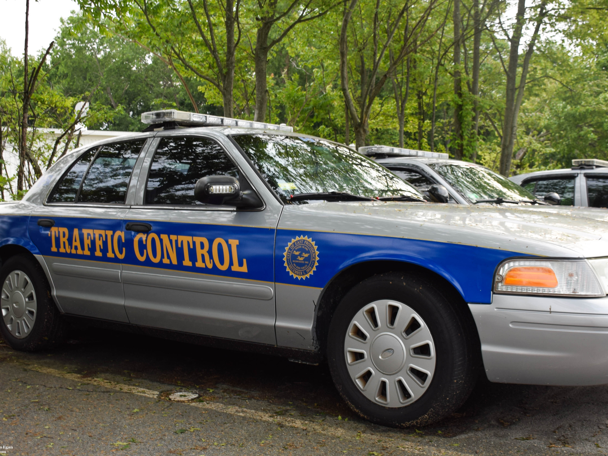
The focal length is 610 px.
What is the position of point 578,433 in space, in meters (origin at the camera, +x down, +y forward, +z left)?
(1.03, 3.00, -1.38)

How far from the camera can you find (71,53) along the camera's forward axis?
50308 millimetres

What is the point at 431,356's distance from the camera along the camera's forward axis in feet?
9.68

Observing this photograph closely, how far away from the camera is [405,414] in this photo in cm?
303

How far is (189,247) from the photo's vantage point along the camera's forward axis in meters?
3.83

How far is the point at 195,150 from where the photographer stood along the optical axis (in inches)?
163

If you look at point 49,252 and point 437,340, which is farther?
point 49,252

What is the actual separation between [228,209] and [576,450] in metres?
2.28

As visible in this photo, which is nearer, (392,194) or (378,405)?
(378,405)

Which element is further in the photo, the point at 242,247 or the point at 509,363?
the point at 242,247

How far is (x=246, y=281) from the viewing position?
3.57m

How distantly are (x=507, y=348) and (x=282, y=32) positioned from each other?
12104 mm

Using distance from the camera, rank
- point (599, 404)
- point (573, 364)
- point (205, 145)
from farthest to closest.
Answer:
point (205, 145) → point (599, 404) → point (573, 364)

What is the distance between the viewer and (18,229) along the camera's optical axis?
4926 millimetres

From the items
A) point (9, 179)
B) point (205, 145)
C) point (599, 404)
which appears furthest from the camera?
point (9, 179)

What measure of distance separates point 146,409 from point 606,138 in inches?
1065

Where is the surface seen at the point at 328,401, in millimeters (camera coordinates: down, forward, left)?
(1033, 3636, -147)

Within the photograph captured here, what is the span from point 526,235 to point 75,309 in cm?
329

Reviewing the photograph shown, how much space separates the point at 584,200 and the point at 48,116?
1114cm

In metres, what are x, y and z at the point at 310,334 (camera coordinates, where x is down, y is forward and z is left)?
(0.59, 3.39, -0.04)

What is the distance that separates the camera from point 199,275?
150 inches

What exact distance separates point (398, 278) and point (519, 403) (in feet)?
3.83

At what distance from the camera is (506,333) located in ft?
9.06
